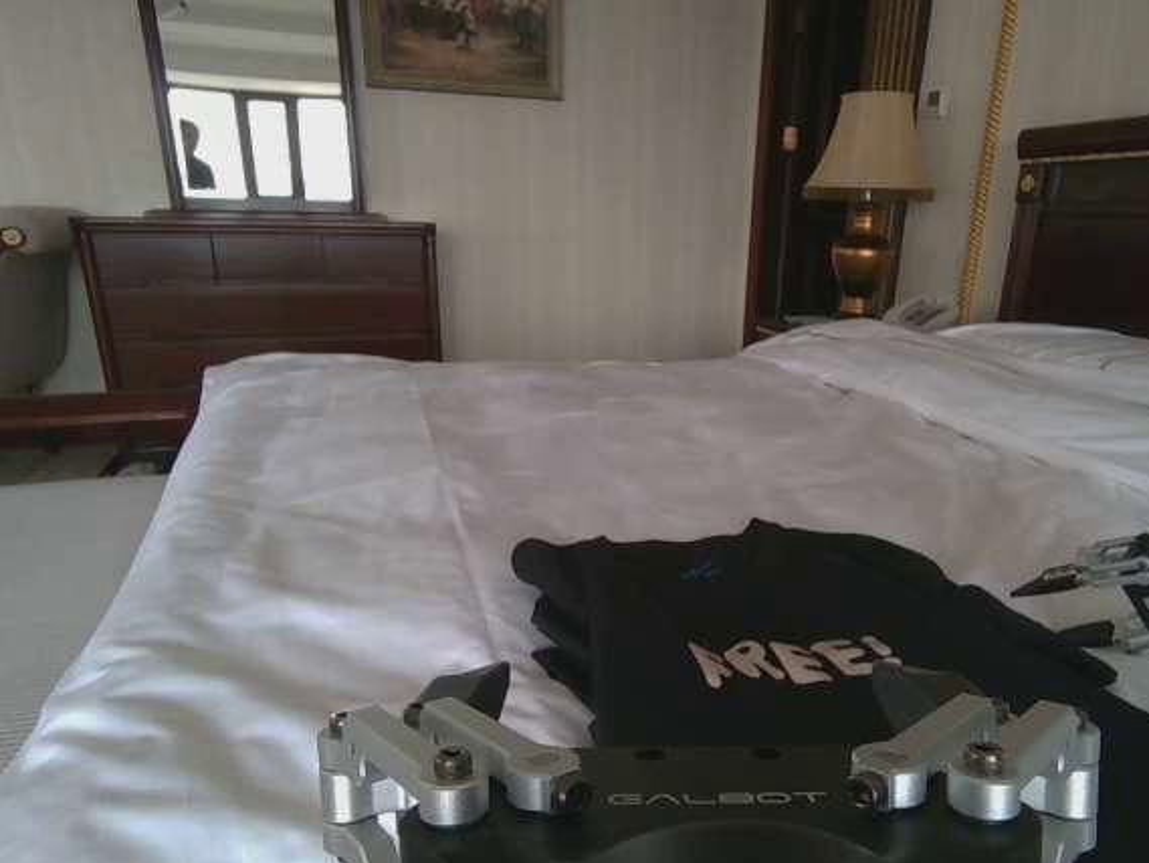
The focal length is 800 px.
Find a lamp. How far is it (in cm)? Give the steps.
Position in the image: (869, 166)
Edge pixels: (847, 93), (884, 271)
Apparent size = sqrt((884 - 847)**2 + (271 - 93)**2) = 182 px
True size ~ 57.8 cm
Depth = focal length * true size / apparent size = 800 * 57.8 / 182 = 254.1 cm
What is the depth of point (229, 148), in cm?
302.7
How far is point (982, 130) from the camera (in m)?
2.476
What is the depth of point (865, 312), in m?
2.783
